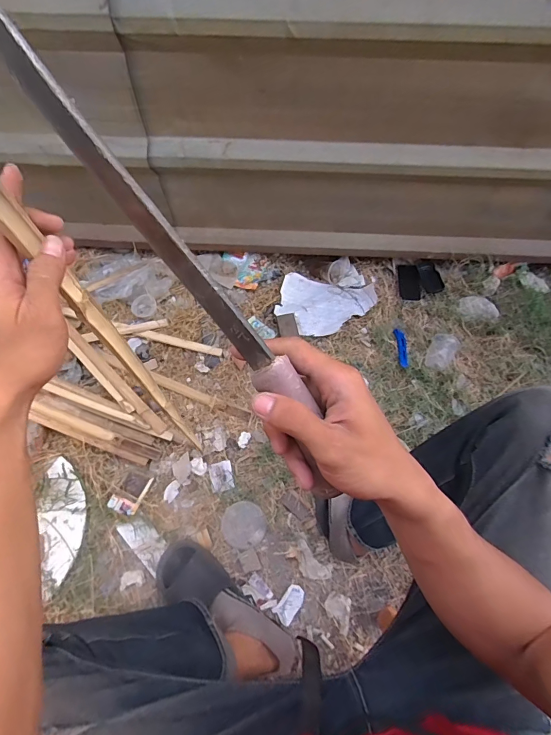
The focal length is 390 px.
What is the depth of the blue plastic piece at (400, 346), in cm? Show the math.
Endpoints: (397, 328), (405, 369)
True size ≈ 10.9 cm
Apparent size = √((405 - 397)² + (369 - 328)²) = 42 px
Distance = focal length × true size / apparent size = 390 × 10.9 / 42 = 101.2 cm
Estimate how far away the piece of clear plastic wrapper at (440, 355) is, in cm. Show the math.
Endpoints: (449, 334), (434, 369)
True size ≈ 10.0 cm
Apparent size = √((449 - 434)² + (369 - 334)²) = 38 px
Distance = focal length × true size / apparent size = 390 × 10.0 / 38 = 102.6 cm
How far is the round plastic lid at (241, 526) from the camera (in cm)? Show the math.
Endpoints: (243, 500), (243, 550)
True size ≈ 11.0 cm
Apparent size = 550 - 500 = 50 px
Distance = focal length × true size / apparent size = 390 × 11.0 / 50 = 85.8 cm
